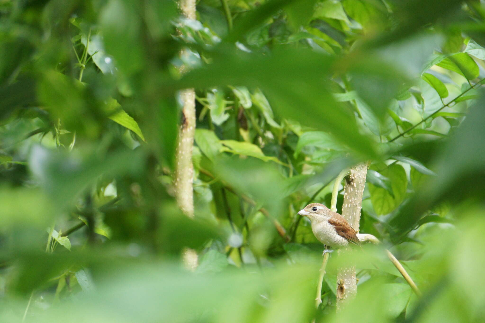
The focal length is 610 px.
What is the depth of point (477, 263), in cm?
49.2
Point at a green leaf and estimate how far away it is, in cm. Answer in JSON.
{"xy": [285, 90], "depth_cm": 48.3}
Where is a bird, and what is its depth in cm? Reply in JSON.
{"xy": [330, 227], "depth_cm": 98.6}
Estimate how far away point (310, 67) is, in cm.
47.5
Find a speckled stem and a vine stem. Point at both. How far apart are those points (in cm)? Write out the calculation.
Speckled stem: pixel (352, 220), depth ~ 87.2 cm
Vine stem: pixel (327, 254), depth ~ 94.1 cm
Offset in the image plane ~ 6.5 cm
Depth offset = 94.1 - 87.2 = 6.9 cm
Total distance = sqrt(offset in the image plane**2 + depth offset**2) = sqrt(6.5**2 + 6.9**2) = 9.5 cm
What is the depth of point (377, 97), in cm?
50.0
